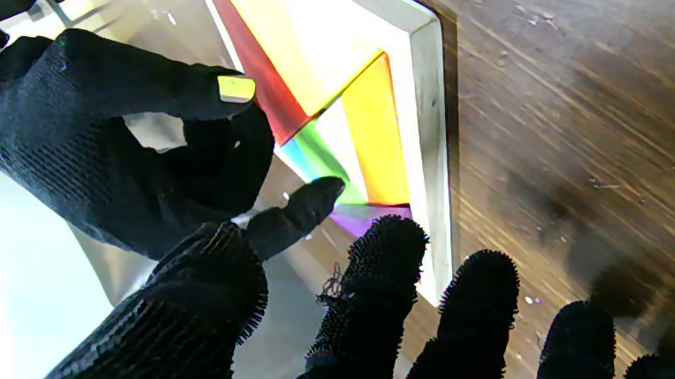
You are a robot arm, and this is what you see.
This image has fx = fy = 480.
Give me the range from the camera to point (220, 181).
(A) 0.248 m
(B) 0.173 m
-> A
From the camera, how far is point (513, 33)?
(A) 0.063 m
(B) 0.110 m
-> B
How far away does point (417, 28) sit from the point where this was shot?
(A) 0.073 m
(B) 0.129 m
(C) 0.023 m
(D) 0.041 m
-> B
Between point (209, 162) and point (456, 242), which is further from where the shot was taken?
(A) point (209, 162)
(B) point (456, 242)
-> A
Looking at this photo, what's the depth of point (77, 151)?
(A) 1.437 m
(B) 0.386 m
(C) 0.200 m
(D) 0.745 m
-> C
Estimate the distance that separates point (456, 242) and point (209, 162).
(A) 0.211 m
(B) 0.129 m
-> B
